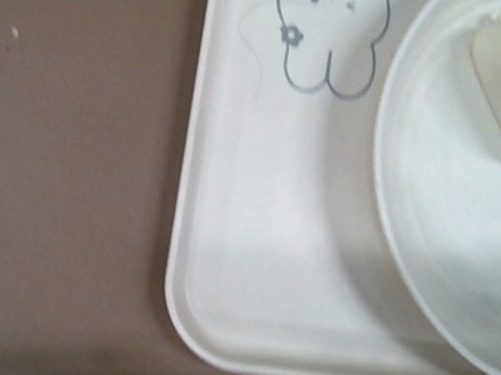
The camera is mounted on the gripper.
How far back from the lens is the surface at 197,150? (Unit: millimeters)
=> The depth is 243 mm.
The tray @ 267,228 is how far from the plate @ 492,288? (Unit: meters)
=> I get 0.109 m.
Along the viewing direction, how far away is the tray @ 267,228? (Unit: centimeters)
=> It's 24.7 cm away.
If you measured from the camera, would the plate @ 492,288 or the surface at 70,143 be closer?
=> It looks like the surface at 70,143 is nearer.
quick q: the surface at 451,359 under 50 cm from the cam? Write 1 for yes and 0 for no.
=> 1
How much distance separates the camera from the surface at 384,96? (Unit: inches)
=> Maybe 9.5 in.
